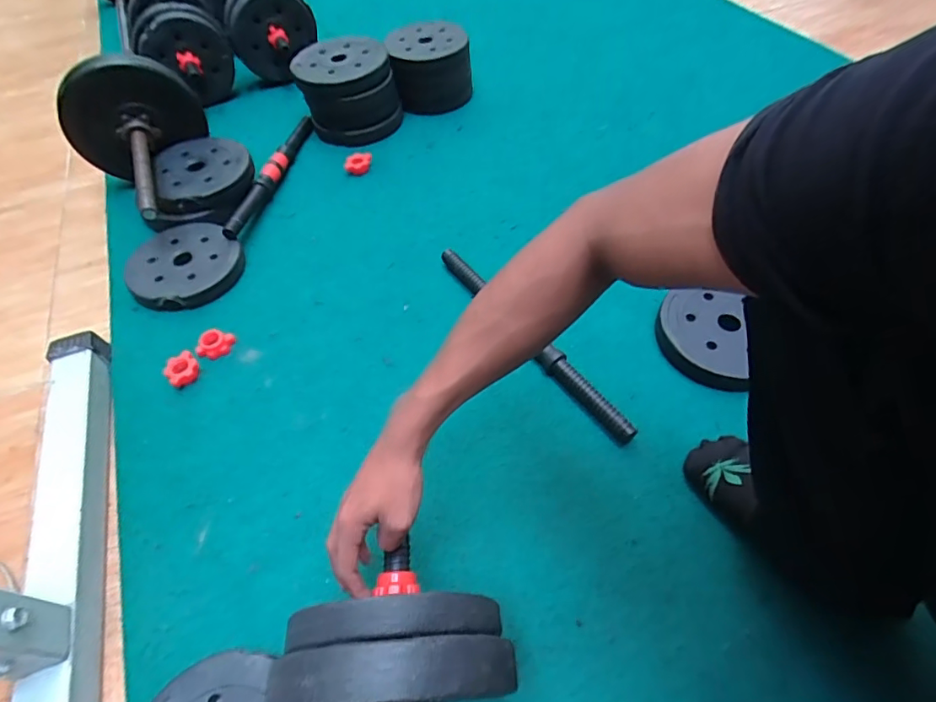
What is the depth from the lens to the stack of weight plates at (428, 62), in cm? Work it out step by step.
Opposite edges: (429, 21), (429, 115)
Physical size across the view ~ 19.5 cm
Size in the image = 115 - 21 = 94 px
Focal length ~ 510 px
Distance = focal length * physical size / size in the image = 510 * 19.5 / 94 = 105.8 cm
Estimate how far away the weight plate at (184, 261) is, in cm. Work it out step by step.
Opposite edges: (125, 266), (244, 266)
Physical size across the view ~ 19.1 cm
Size in the image = 244 - 125 = 119 px
Distance = focal length * physical size / size in the image = 510 * 19.1 / 119 = 81.9 cm
